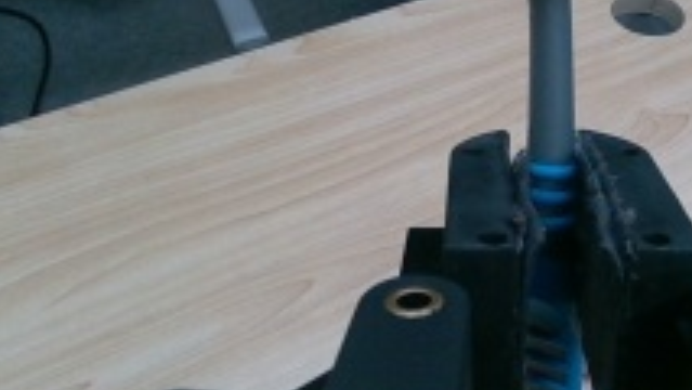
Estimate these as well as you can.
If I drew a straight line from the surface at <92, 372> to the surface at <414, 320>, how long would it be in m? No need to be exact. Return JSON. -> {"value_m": 0.28}
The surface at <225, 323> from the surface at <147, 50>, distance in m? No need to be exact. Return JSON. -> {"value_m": 1.29}
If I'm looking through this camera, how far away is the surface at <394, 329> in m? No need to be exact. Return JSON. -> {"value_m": 0.07}
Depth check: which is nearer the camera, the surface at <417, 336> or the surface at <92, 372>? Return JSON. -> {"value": "surface at <417, 336>"}
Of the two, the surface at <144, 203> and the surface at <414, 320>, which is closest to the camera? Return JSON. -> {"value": "surface at <414, 320>"}
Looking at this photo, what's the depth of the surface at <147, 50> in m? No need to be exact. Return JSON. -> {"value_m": 1.52}
